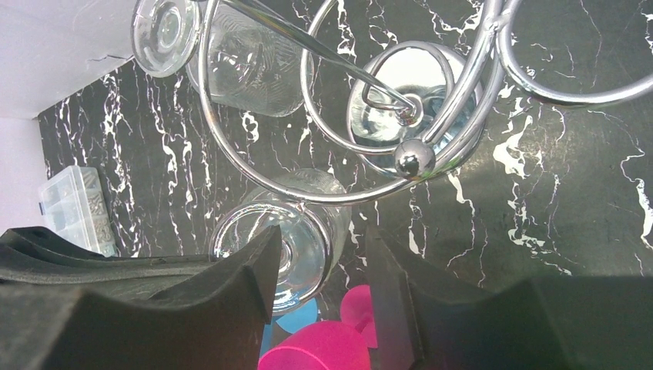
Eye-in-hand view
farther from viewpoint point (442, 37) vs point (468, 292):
point (442, 37)
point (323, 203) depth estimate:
0.15 metres
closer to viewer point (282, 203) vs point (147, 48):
point (282, 203)
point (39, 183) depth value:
0.75 metres
